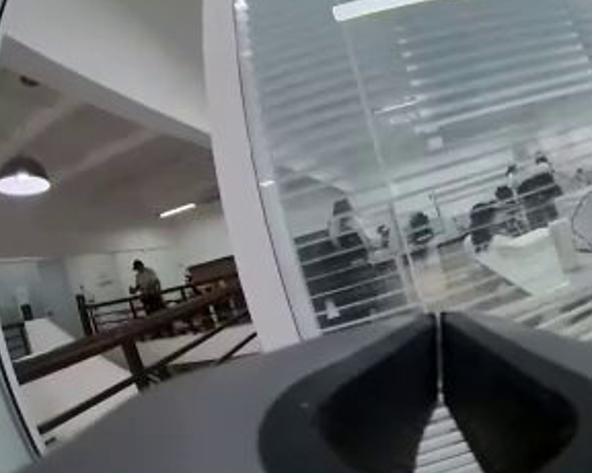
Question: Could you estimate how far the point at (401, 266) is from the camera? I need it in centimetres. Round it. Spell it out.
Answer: Thirty-eight centimetres

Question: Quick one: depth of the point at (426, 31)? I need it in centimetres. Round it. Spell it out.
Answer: Thirty-five centimetres

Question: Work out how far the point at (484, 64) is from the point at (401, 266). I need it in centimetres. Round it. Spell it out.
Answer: Thirty-one centimetres

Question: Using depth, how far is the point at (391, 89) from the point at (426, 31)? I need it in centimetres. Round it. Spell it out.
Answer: Eleven centimetres

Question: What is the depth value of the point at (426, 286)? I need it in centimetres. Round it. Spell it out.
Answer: Thirty-eight centimetres

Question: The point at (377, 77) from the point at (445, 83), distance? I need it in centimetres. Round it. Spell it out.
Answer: Ten centimetres

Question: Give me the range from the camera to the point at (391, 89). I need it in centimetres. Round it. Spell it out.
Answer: Thirty-seven centimetres

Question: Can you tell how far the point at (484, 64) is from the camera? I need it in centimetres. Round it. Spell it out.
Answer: Thirty-three centimetres

